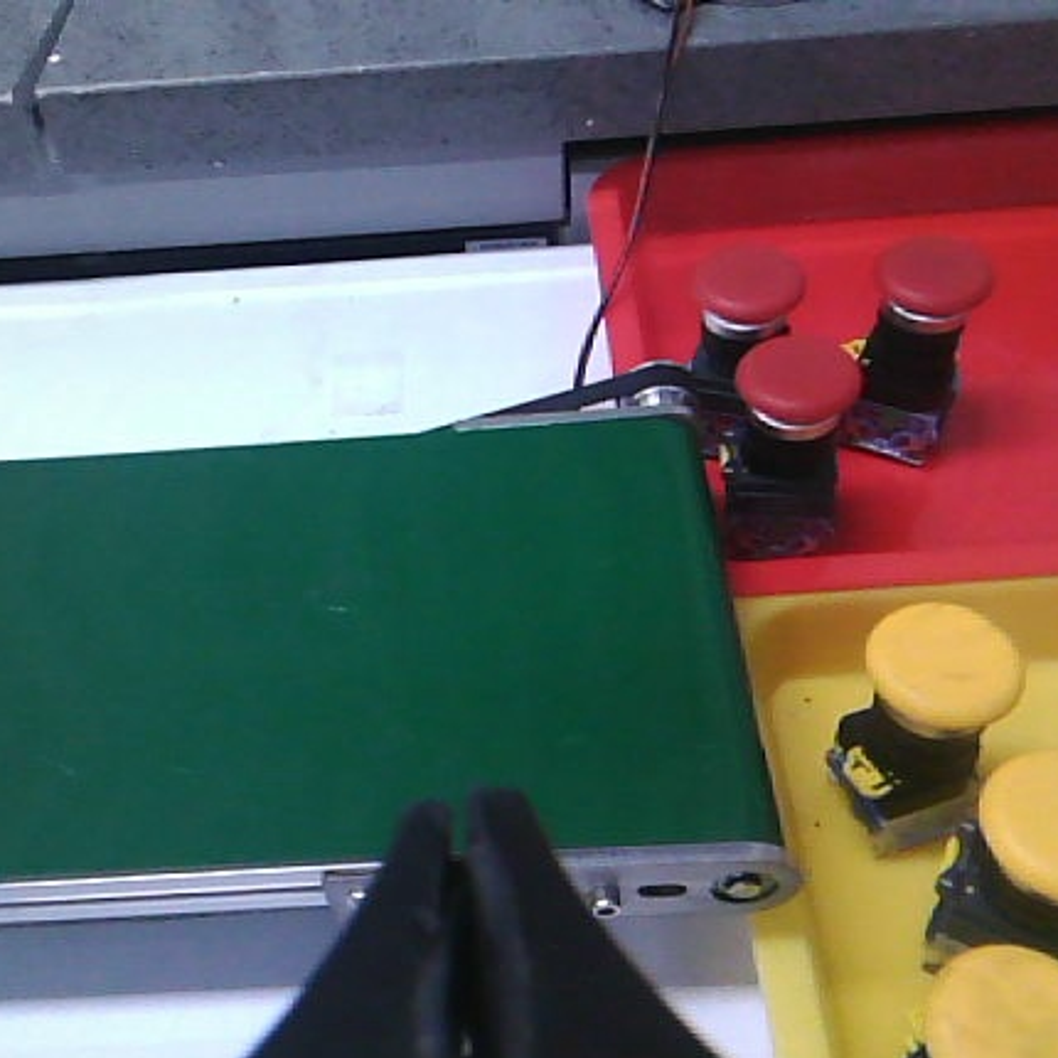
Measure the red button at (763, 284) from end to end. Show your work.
Actual size ≈ 3.6 cm
Edges: (695, 284), (803, 284)
Apparent size = 803 - 695 = 108 px
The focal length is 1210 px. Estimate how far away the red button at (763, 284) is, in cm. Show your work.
Distance from the camera = focal length × actual size / apparent size = 1210 × 3.6 / 108 = 40.3 cm
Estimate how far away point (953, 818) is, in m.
0.341
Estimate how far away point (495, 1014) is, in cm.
8.0
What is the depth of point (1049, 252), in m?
0.524
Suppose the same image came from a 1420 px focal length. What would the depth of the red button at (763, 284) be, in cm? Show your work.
Distance from the camera = focal length × actual size / apparent size = 1420 × 3.6 / 108 = 47.3 cm
